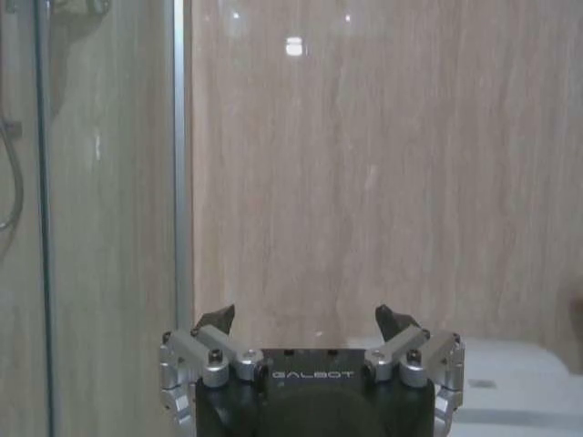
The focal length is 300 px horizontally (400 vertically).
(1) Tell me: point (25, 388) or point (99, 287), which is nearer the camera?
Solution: Point (99, 287).
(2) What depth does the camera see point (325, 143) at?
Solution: 69.7 cm.
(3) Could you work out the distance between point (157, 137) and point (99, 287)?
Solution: 26.7 cm.
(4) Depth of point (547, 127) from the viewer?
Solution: 66.6 cm.
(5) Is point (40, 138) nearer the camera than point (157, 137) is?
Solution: Yep.
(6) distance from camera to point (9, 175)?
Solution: 71.5 cm.
